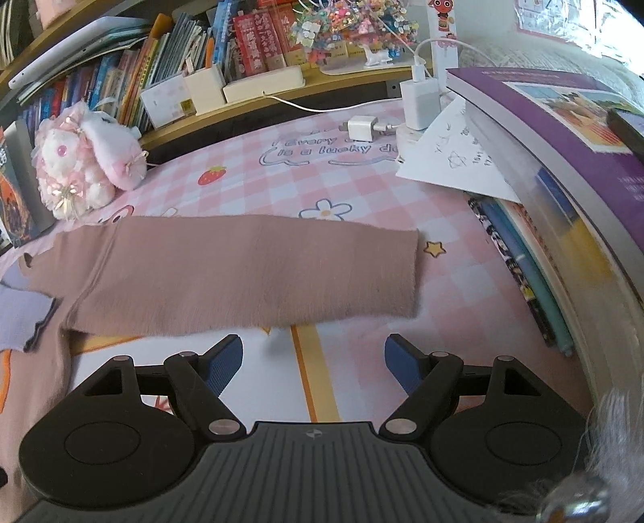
- distant one of the surface at column 435, row 158, the surface at column 59, row 255: The surface at column 59, row 255
- the surface at column 219, row 17 depth beyond the surface at column 277, row 451: 29.3 centimetres
- depth reading for the surface at column 102, row 318: 20.7 centimetres
- the surface at column 219, row 17 ↔ the surface at column 536, row 320 distance: 55.8 centimetres
- the surface at column 536, row 320 or the surface at column 133, row 473 farther away: The surface at column 536, row 320
